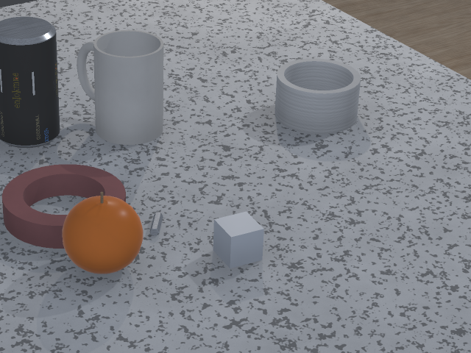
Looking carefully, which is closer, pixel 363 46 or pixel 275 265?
pixel 275 265

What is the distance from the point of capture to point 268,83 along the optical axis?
142.6 cm

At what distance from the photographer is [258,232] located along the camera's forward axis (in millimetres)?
1084

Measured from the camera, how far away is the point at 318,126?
4.313 feet

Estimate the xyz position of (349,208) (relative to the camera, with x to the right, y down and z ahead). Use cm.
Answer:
(11.0, 3.1, 118.5)

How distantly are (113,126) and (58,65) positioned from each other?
0.689 feet

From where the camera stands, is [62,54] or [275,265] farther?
[62,54]

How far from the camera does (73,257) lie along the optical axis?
1.050 metres

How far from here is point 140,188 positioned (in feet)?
3.950

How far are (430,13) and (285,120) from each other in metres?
2.114

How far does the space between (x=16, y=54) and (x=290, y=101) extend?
0.296 m

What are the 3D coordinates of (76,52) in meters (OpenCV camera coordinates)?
(-0.192, -0.150, 1.484)

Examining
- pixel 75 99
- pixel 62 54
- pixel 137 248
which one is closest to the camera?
pixel 137 248

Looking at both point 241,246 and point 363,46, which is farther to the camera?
point 363,46

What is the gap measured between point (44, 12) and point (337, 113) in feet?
1.564

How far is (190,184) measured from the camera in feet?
3.982

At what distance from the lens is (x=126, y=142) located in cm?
128.1

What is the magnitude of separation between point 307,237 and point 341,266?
0.180 feet

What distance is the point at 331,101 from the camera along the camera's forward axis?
4.271ft

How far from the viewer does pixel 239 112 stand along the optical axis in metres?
1.358

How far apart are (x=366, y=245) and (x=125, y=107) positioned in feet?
0.986

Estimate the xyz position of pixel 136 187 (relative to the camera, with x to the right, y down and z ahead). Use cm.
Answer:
(-9.7, 1.0, 120.6)

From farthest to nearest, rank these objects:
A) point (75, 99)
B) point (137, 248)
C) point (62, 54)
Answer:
point (62, 54), point (75, 99), point (137, 248)
